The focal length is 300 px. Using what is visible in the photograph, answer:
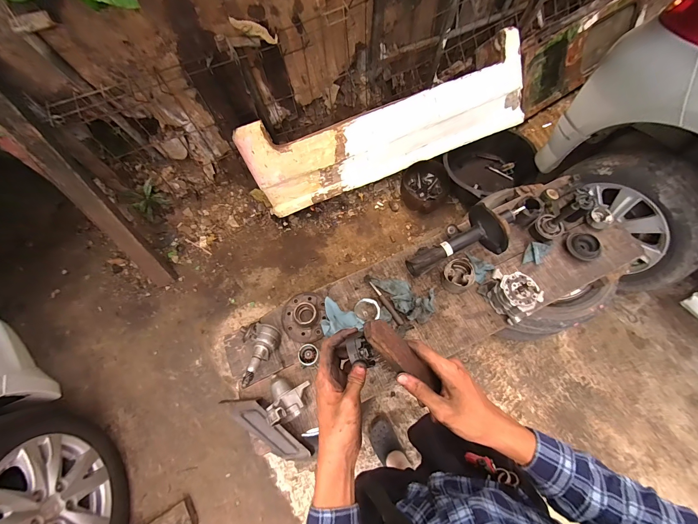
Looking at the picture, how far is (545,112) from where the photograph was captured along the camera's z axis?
69.23 inches

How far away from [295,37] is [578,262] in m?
1.238

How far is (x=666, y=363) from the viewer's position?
1.298m

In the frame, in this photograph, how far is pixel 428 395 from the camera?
1.128 ft

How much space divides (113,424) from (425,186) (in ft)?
5.716

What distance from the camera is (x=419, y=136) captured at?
1.454 meters

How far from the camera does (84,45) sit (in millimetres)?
887

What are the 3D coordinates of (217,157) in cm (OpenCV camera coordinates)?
(-63.2, -50.1, 144.9)

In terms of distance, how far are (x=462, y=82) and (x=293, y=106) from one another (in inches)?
30.08

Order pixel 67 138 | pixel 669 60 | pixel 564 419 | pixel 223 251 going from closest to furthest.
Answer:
pixel 669 60 → pixel 67 138 → pixel 564 419 → pixel 223 251

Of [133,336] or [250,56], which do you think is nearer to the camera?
[250,56]

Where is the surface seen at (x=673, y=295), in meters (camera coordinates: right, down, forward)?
(1.547, 0.162, 1.441)

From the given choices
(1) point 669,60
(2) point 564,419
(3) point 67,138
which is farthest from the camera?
(2) point 564,419

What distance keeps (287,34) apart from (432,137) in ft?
2.517

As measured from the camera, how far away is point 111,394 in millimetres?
1217

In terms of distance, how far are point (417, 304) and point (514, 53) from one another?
4.276 ft

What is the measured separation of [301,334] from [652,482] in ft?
4.697

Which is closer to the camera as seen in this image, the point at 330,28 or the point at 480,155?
the point at 330,28

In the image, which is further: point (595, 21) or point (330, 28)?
point (595, 21)

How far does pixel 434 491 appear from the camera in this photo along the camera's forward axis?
1.337 ft

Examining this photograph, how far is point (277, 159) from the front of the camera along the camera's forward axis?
4.212 feet

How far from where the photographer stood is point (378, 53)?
140.6 cm

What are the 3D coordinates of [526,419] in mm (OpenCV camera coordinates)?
(720, 639, 1229)
